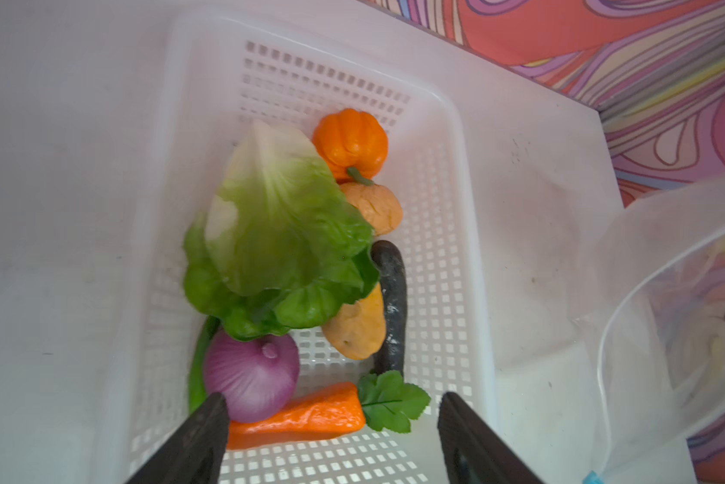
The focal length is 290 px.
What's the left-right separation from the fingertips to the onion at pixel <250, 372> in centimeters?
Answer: left 5.7
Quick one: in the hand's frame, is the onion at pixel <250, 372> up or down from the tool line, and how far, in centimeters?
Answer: down 8.2
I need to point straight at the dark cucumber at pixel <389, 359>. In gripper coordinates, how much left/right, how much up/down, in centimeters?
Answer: right 5.8, down 13.4
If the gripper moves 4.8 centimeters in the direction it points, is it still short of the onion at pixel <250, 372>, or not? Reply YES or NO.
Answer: YES.
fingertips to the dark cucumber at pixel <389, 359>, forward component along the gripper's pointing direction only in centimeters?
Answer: 14.6
